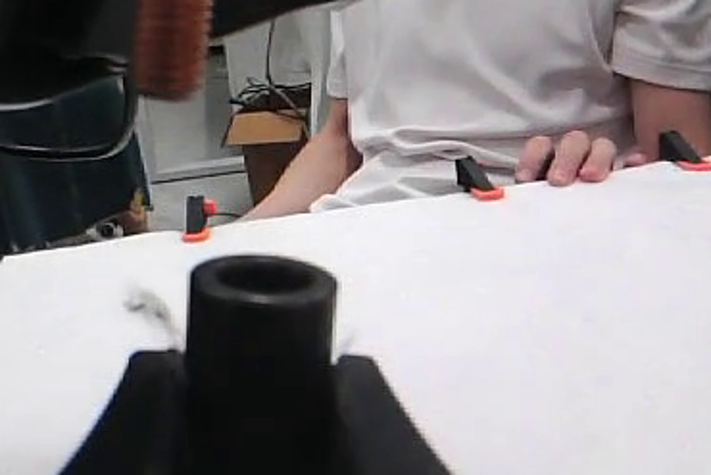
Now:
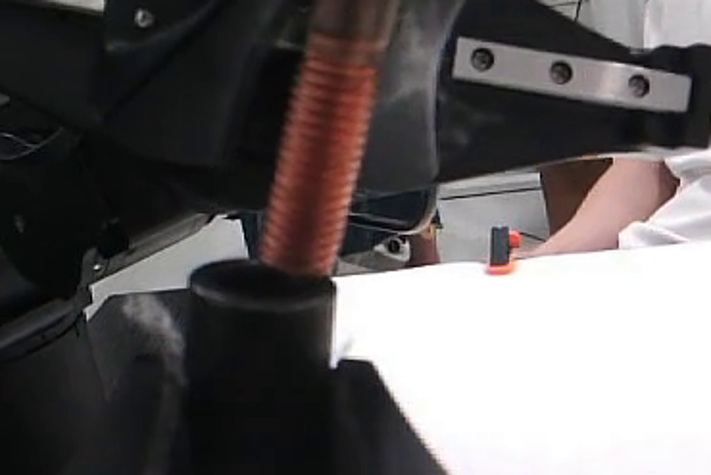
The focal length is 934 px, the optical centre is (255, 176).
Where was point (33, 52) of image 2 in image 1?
moved
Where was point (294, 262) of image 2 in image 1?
moved
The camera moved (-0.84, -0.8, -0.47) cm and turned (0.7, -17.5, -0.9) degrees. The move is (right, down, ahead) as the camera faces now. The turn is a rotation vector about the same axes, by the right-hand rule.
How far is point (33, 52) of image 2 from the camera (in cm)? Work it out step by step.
Same point in image 1: it moved, so can't triangulate
Depth by eye ~ 16.4 cm
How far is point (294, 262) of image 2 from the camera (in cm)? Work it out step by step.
Same point in image 1: it moved, so can't triangulate
Depth by eye ~ 10.7 cm
